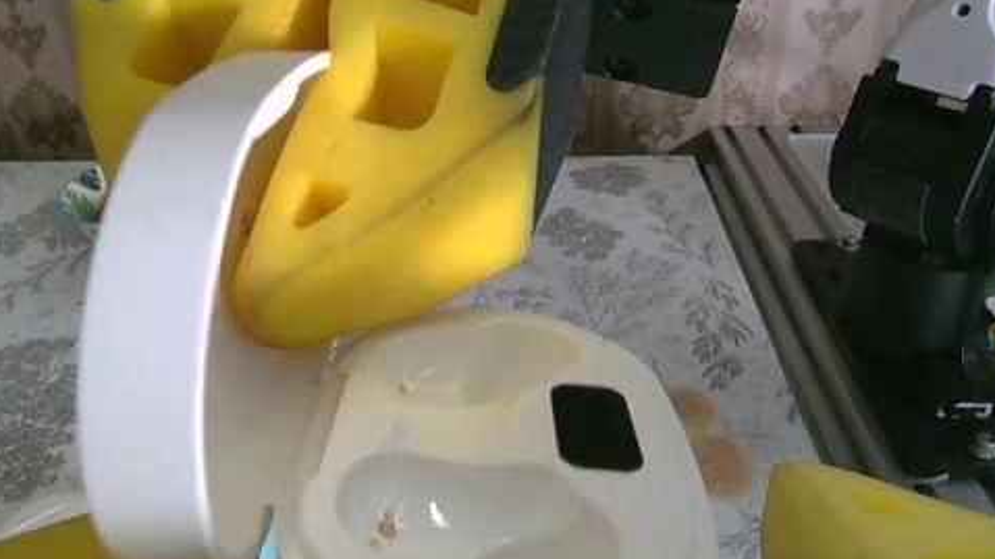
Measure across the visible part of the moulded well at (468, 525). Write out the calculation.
True size ≈ 2.2 cm
Edge pixels: (343, 517), (617, 536)
Apparent size = √((617 - 343)² + (536 - 517)²) = 275 px
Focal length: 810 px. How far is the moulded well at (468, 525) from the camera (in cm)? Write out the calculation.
Distance from the camera = focal length × true size / apparent size = 810 × 2.2 / 275 = 6.5 cm
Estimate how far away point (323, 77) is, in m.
0.084
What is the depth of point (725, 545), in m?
0.337
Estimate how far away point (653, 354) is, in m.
0.448
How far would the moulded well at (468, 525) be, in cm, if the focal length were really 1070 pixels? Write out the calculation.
Distance from the camera = focal length × true size / apparent size = 1070 × 2.2 / 275 = 8.6 cm
